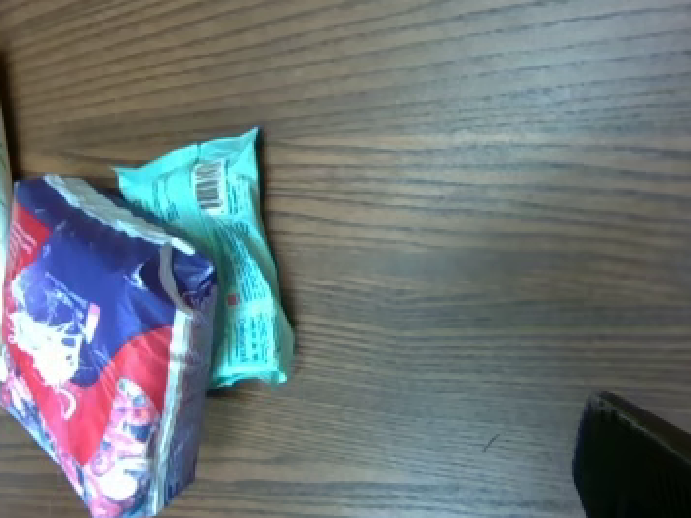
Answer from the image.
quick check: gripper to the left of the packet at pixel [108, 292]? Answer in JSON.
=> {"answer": false}
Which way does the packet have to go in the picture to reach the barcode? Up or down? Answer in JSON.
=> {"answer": "up"}
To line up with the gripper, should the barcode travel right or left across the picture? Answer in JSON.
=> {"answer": "right"}
